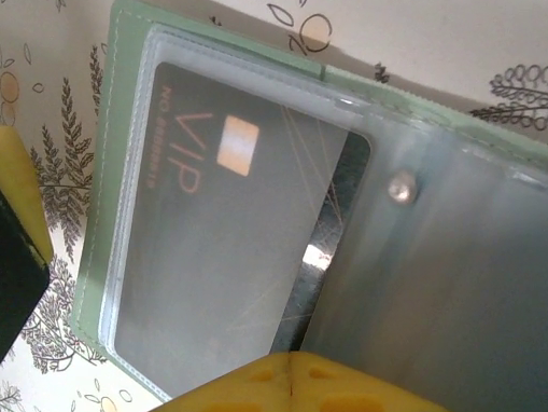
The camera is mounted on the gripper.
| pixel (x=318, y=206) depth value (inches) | 3.4 |
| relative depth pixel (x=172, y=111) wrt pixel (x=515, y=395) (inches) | 1.3 |
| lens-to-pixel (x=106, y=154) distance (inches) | 4.8 |
